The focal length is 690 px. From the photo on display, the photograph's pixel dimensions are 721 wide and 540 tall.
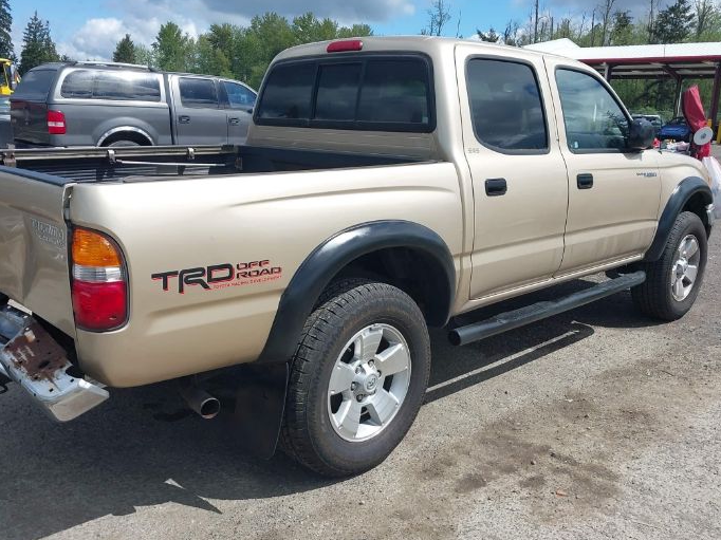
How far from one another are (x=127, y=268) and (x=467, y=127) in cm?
209

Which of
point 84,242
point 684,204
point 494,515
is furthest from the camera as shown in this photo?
point 684,204

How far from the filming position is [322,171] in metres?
2.96

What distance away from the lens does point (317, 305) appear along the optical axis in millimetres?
3037

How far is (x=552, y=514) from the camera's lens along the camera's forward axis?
300cm

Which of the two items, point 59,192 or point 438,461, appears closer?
point 59,192

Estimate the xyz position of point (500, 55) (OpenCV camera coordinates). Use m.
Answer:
(0.82, -1.26, 4.04)

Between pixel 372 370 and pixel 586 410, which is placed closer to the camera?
pixel 372 370

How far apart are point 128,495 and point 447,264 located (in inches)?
72.2

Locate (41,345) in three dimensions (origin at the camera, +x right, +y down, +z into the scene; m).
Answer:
(-1.24, 0.29, 2.64)

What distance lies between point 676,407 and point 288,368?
2.50 meters

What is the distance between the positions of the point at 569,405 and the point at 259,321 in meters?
2.21

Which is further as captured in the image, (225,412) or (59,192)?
(225,412)

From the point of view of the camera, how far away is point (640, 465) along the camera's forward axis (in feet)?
11.2

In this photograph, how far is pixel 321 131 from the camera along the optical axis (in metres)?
4.30

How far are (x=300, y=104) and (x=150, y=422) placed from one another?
2189 millimetres

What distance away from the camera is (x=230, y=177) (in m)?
2.63

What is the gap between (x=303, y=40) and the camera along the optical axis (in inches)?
3017

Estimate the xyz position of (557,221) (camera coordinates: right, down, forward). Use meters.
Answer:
(1.19, -0.30, 4.19)

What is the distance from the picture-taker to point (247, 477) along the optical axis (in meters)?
3.22

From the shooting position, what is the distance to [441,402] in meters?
4.10

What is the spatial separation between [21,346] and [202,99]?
363 inches

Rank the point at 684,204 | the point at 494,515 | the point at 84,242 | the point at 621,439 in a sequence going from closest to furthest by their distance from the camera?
the point at 84,242
the point at 494,515
the point at 621,439
the point at 684,204
